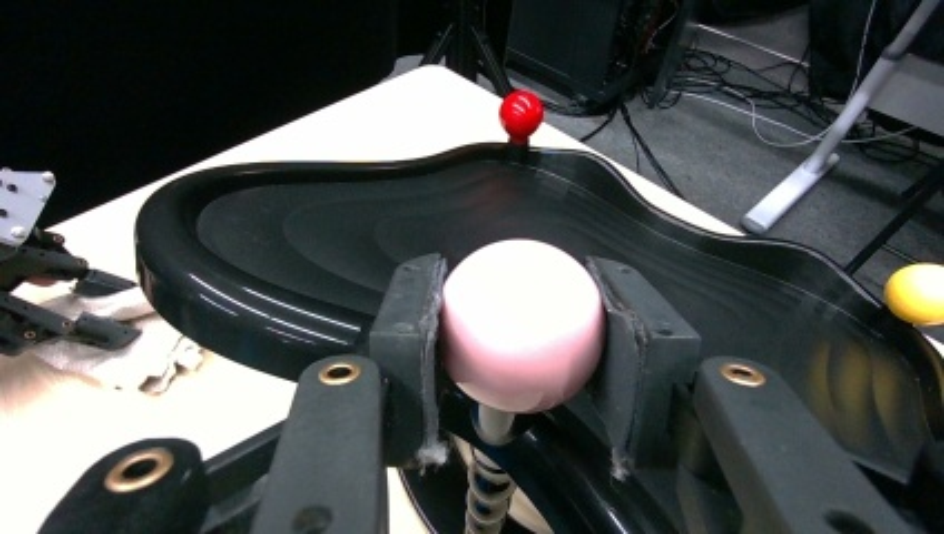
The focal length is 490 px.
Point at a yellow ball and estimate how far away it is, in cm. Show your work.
Position in the image: (916, 283)
Edges: (913, 265), (913, 323)
Span in the image = 323 − 265 = 58 px
True span ≈ 3.0 cm
Distance from the camera = focal length × true span / span in the image = 490 × 3.0 / 58 = 25.3 cm
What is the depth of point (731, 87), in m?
1.827
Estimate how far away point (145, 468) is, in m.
0.056
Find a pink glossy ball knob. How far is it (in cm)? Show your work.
Position in the image: (522, 305)
Edges: (523, 241), (523, 412)
Span in the image = 412 − 241 = 171 px
True span ≈ 3.2 cm
Distance from the camera = focal length × true span / span in the image = 490 × 3.2 / 171 = 9.2 cm
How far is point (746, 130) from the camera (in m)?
1.669
